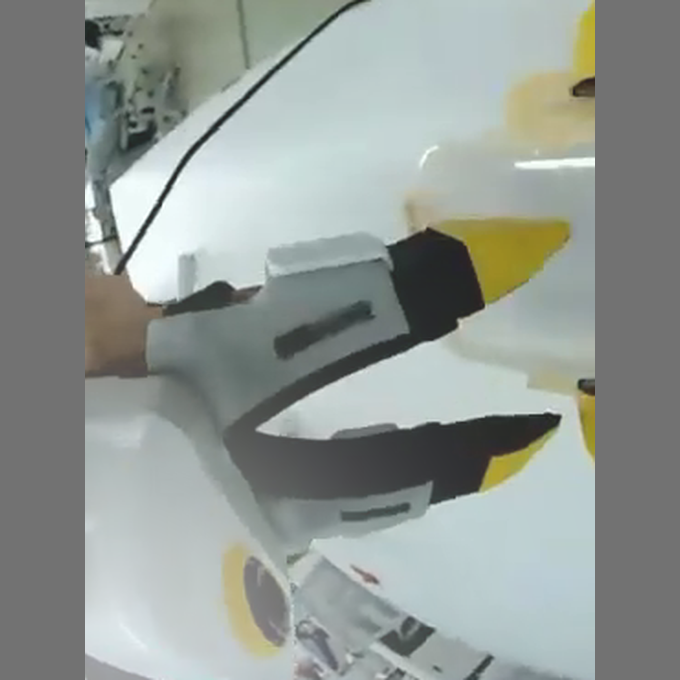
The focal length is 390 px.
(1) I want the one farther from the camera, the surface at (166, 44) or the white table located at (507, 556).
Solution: The surface at (166, 44).
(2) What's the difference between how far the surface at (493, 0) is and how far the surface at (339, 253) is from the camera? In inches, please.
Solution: Around 2 inches.
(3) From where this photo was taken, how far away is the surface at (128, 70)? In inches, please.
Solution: Around 120 inches.
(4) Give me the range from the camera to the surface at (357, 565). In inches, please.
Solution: Around 35 inches.
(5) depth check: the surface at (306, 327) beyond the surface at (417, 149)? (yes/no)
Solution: No.
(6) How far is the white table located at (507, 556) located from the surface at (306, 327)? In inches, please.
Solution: Around 18 inches.
